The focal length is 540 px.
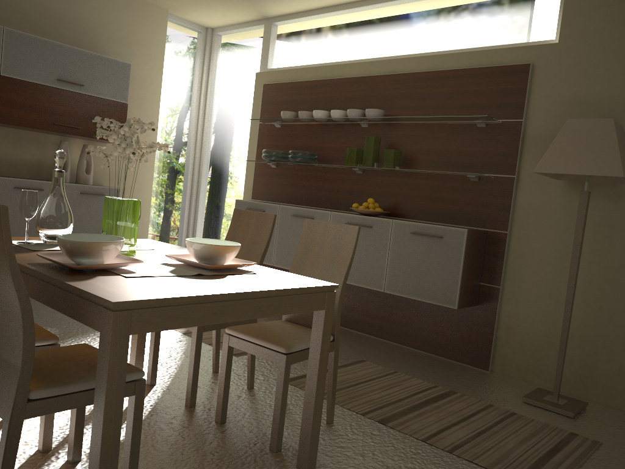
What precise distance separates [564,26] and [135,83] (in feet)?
13.6

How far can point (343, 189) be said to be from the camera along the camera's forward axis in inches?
194

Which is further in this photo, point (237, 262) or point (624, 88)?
point (624, 88)

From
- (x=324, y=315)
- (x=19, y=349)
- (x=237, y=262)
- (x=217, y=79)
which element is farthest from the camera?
(x=217, y=79)

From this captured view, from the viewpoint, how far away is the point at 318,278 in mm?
2761

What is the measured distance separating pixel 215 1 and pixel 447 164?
2993 mm

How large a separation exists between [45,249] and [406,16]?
368 centimetres

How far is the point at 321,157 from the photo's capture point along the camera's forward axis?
5.10 m

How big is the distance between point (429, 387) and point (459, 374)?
462mm

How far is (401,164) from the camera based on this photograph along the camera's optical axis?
453cm

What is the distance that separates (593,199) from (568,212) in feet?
0.58

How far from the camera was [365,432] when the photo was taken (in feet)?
8.89

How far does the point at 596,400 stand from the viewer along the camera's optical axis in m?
3.56

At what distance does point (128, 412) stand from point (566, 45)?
358 centimetres

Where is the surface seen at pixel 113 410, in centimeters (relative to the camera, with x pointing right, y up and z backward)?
(-56, -50, -153)

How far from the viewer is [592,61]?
362cm

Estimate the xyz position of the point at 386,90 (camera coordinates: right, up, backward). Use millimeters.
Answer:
(636, 1238, -4644)

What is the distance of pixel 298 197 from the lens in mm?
5283

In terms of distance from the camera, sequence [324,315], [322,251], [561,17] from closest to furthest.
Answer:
1. [324,315]
2. [322,251]
3. [561,17]

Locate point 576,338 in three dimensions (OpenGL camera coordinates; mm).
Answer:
(1780, -702, -3650)

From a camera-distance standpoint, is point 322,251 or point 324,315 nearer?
point 324,315

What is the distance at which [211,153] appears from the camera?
643 centimetres

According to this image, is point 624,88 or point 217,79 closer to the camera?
point 624,88
